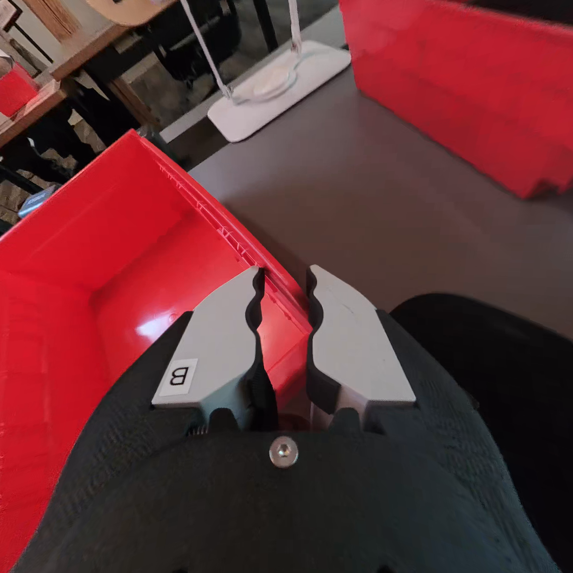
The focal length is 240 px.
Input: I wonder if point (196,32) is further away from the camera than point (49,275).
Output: Yes
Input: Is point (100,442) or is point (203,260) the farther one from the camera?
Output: Point (203,260)
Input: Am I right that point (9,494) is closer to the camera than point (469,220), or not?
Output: Yes
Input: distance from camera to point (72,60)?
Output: 42.2in
